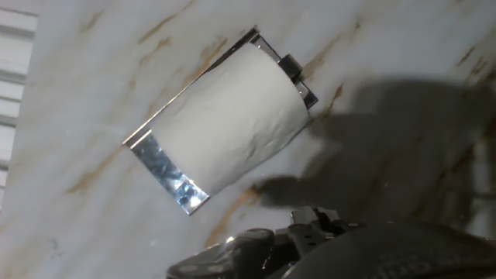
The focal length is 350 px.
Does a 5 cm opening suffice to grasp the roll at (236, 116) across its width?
no
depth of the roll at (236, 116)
around 26.0 cm
